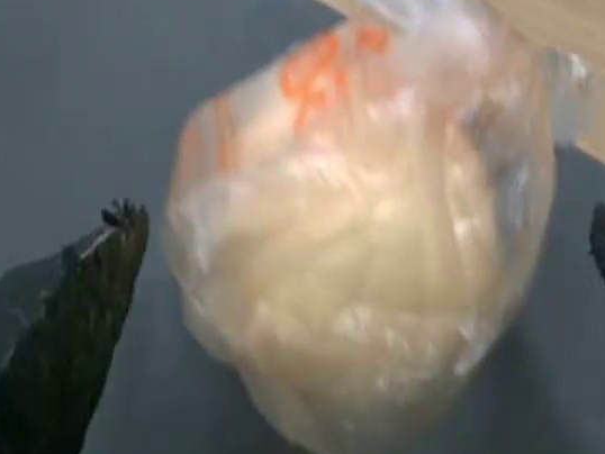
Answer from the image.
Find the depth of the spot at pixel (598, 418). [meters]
0.137 m
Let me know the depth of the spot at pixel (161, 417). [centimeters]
14.1 cm
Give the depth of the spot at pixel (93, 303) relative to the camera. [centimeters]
10.3 cm
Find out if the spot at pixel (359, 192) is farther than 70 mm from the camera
Yes
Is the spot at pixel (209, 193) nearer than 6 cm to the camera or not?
No
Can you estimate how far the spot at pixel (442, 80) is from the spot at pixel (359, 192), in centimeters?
2.8 cm
